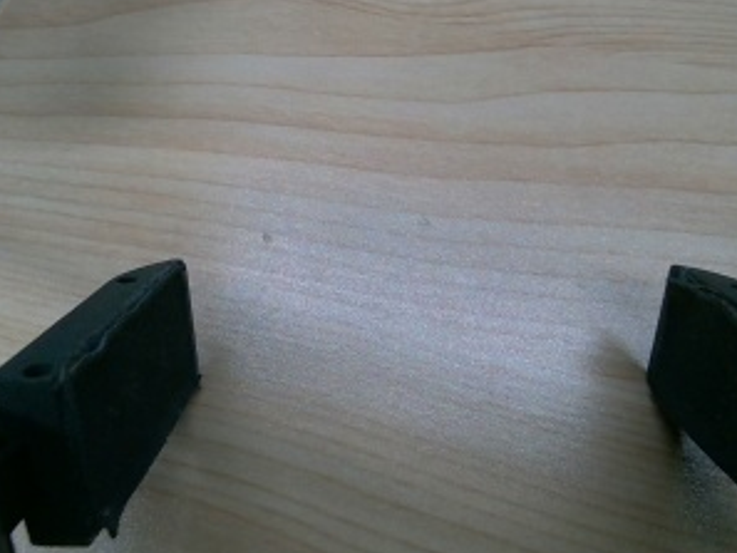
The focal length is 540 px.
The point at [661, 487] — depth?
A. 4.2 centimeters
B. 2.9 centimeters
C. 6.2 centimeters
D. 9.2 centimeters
D
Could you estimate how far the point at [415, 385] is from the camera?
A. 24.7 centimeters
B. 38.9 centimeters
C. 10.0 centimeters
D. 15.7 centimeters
C
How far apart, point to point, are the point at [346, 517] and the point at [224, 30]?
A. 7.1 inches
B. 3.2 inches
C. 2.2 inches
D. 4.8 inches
D
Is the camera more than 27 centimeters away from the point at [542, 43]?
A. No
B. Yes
A
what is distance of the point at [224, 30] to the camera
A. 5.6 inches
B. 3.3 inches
A
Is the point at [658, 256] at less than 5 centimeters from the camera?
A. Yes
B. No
B
